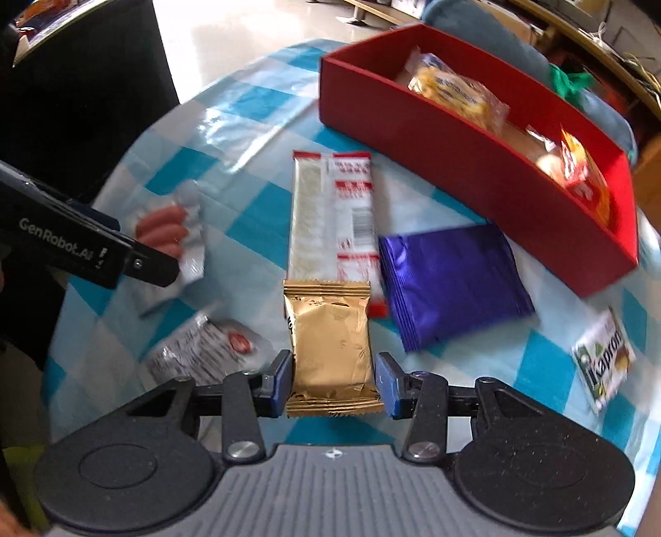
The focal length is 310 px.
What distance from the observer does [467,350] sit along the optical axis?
7.07 inches

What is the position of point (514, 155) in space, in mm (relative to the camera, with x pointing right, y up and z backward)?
(114, 84, -158)

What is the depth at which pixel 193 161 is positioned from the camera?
0.233m

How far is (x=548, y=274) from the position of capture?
20.4 centimetres

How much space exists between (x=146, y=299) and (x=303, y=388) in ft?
0.446

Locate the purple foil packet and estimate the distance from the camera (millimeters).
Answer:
(450, 281), 184 millimeters

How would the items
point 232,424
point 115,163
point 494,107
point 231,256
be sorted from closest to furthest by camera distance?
point 232,424 → point 231,256 → point 494,107 → point 115,163

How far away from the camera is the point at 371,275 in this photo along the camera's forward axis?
0.610 ft

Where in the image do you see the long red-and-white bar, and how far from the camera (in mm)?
[335, 219], 201 mm

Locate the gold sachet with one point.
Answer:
[329, 345]

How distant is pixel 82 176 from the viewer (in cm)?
32.3

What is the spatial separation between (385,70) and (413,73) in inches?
2.42

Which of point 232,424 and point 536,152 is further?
point 536,152

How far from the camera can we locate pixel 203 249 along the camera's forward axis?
194 millimetres

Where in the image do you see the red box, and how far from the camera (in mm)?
(467, 174), 196 mm

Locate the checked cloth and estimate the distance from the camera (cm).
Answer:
(248, 108), 25.9 cm

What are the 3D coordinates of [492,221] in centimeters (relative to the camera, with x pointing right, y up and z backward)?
(12.1, 5.1, -21.0)

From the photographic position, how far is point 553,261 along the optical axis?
19.5 centimetres

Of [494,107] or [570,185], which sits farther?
[494,107]

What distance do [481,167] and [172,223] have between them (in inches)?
8.67

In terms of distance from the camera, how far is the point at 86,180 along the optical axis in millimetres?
335

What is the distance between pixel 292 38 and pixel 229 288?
42.55 inches
